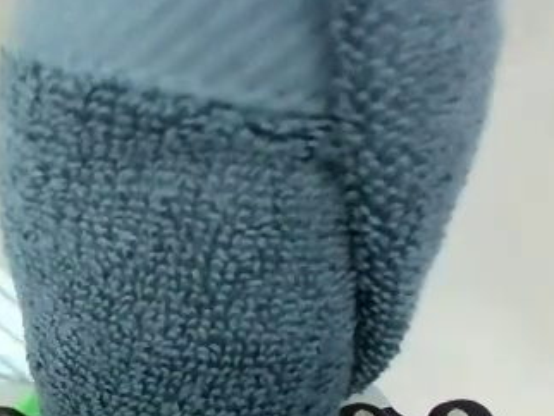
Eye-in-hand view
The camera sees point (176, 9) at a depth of 7.1 centimetres.
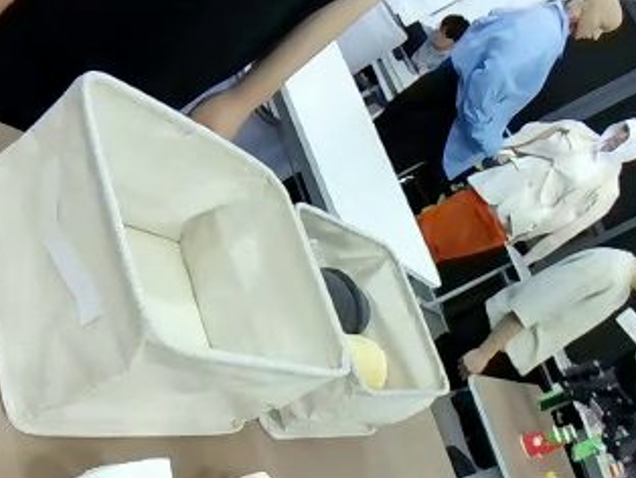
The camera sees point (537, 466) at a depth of 214.5 centimetres.
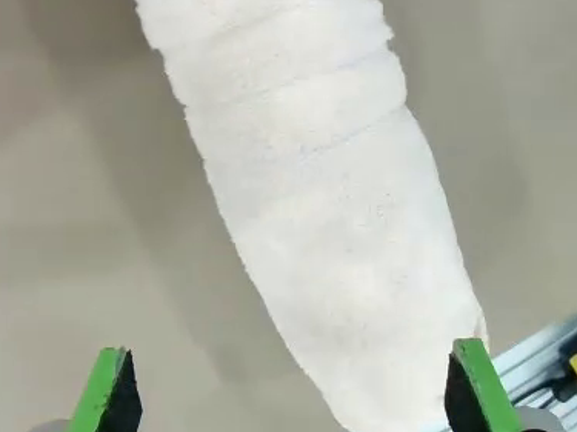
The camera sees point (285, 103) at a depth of 15.0 centimetres.
